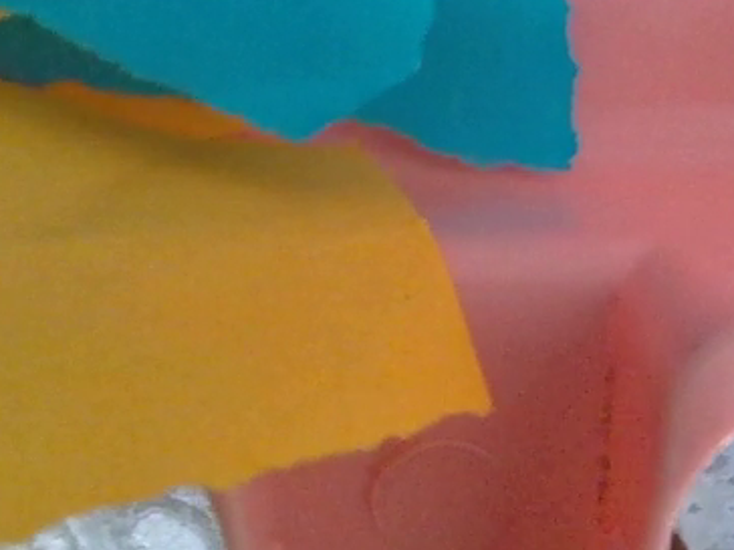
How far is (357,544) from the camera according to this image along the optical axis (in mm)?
56

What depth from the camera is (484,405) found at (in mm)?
53

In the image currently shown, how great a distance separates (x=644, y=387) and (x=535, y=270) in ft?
0.034

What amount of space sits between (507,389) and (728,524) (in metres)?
0.877

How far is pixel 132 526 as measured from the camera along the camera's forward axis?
441mm

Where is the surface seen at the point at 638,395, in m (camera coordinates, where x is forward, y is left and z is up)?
(0.050, -0.018, -0.008)

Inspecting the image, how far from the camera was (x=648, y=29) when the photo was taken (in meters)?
0.065

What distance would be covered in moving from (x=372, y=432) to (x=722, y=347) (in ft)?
0.076

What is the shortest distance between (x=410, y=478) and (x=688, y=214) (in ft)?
0.089

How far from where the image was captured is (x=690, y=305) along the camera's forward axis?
48 millimetres

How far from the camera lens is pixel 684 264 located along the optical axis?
0.051 meters

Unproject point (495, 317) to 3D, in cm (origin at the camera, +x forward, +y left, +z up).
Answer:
(5.2, -0.9, -0.3)

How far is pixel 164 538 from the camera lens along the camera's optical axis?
1.498 feet

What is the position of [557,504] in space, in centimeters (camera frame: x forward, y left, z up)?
(5.4, -1.3, -1.6)

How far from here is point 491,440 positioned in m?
0.053

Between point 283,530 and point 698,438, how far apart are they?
2.9 cm

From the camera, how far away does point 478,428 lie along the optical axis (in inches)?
2.10
